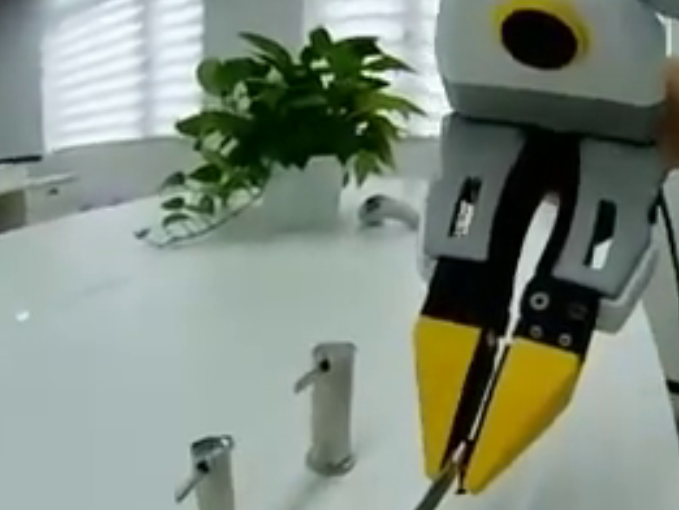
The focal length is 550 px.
The surface at (279,11) and the surface at (597,144): which is further from the camera?
Answer:
That would be the surface at (279,11).
If you stretched a string from the surface at (620,128) straight to the surface at (279,11), how long would it be in millimeters?
Answer:
Somewhere around 2965 mm.
For the surface at (53,500) and the surface at (100,461), which is farther from the camera?
Answer:
The surface at (100,461) is the more distant one.
what depth is the surface at (84,1) at
(in millimeters)
Answer:
Its depth is about 3533 mm.
Is the surface at (35,115) nearer to the point the photo was taken from than the surface at (620,128)? Reply YES or NO.
Answer:
NO
